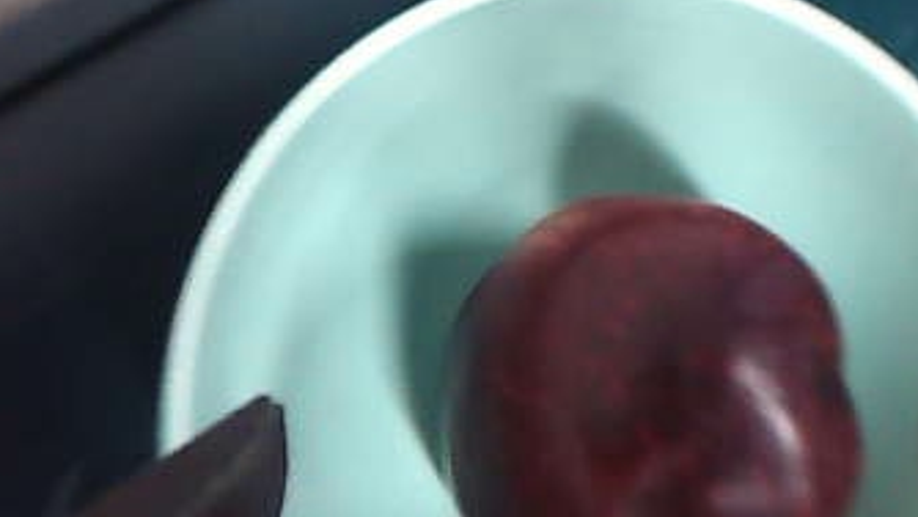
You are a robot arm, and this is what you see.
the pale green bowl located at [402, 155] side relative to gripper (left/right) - left
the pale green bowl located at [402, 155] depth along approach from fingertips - 83 mm
